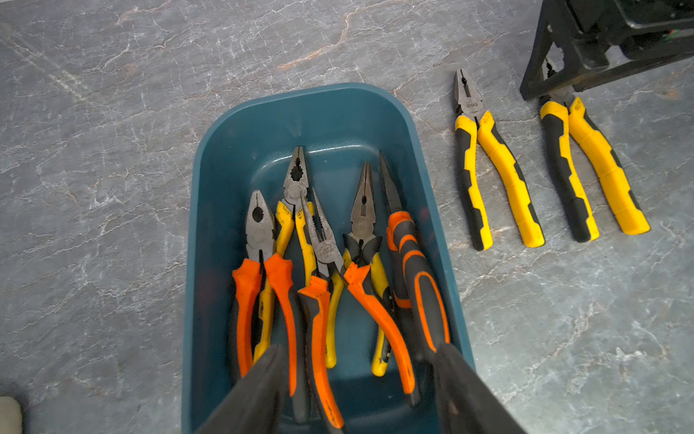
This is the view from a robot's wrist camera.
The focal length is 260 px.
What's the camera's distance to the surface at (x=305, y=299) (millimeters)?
Close to 192 mm.
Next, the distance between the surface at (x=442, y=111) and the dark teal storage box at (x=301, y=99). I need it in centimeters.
Somewhere around 14.8 cm.
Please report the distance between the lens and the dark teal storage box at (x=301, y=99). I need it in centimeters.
Estimated at 20.8 cm.
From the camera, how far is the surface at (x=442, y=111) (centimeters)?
Its depth is about 26.5 cm.
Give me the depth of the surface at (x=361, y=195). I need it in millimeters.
The surface at (x=361, y=195) sits about 232 mm away.
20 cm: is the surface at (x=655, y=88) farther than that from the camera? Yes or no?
yes
